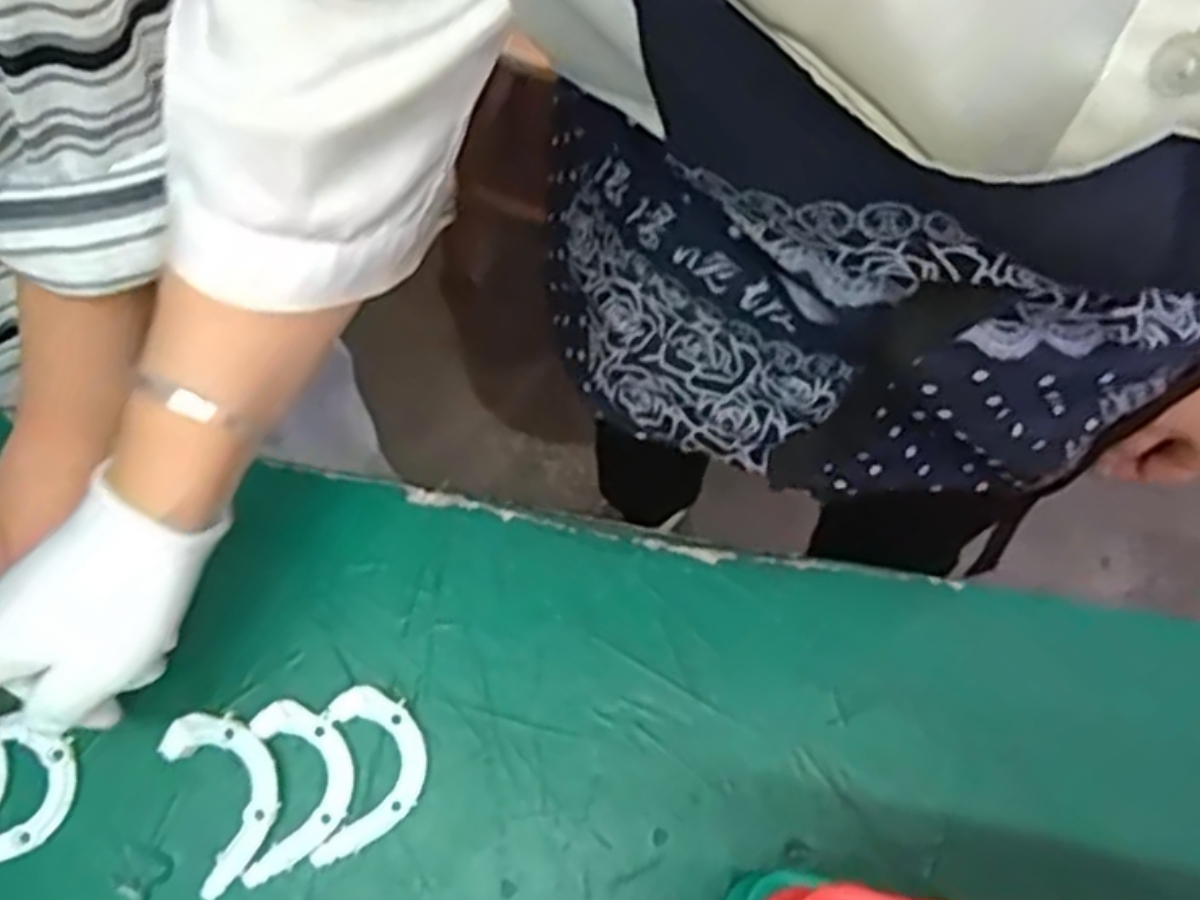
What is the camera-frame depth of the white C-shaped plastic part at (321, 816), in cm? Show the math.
Edges: (276, 701), (266, 881)
Real span parallel to the image plane: about 8.7 cm
Span in the image = sqrt((276 - 266)^2 + (881 - 701)^2) = 180 px
Focal length: about 1020 px
Distance from the camera = focal length * real span / span in the image = 1020 * 8.7 / 180 = 49.3 cm
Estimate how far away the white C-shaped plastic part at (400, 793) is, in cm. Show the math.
Edges: (355, 685), (336, 862)
Real span parallel to the image plane: about 8.5 cm
Span in the image = sqrt((355 - 336)^2 + (862 - 685)^2) = 178 px
Distance from the camera = focal length * real span / span in the image = 1020 * 8.5 / 178 = 48.7 cm
